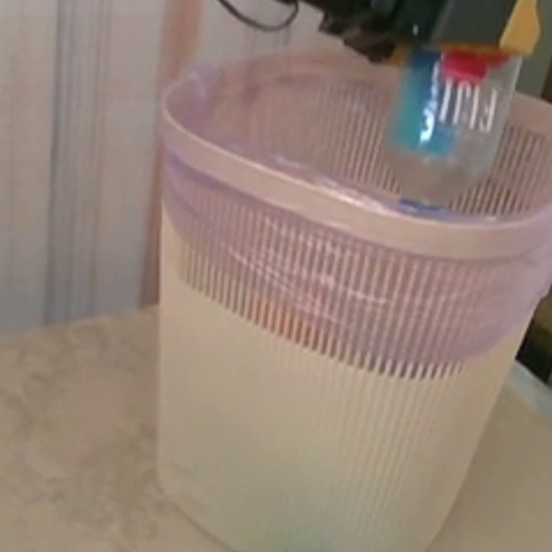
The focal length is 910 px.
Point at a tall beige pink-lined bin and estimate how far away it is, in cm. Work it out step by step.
Position in the image: (333, 398)
Opposite edges: (160, 287), (522, 337)
Size in the image = sqrt((522 - 160)^2 + (337 - 287)^2) = 365 px
True size: about 22.7 cm
Distance = focal length * true size / size in the image = 910 * 22.7 / 365 = 56.6 cm
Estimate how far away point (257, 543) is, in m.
0.61
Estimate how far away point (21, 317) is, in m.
0.92
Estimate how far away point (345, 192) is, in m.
0.47
